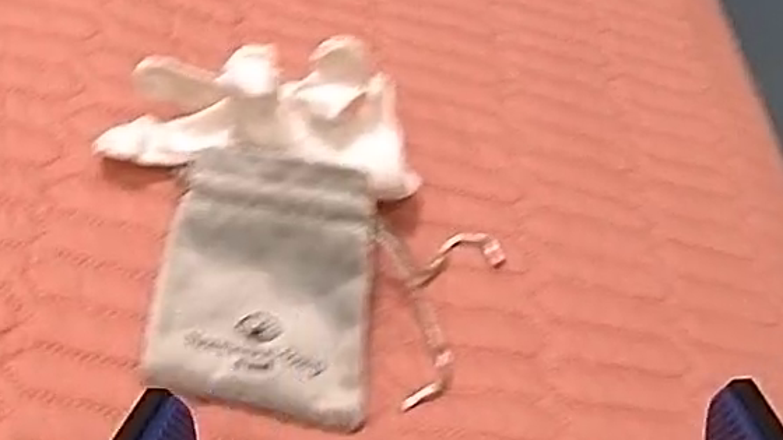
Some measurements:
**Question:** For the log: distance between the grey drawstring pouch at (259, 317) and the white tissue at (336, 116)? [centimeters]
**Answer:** Taking depth into account, the grey drawstring pouch at (259, 317) and the white tissue at (336, 116) are 8.1 centimeters apart.

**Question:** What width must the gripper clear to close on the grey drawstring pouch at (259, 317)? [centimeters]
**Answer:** A gripper closing on the grey drawstring pouch at (259, 317) needs an opening of about 7.4 centimeters.

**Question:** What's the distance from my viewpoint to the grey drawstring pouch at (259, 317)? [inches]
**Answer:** In camera coordinates, the grey drawstring pouch at (259, 317) has a depth of 11.4 inches.

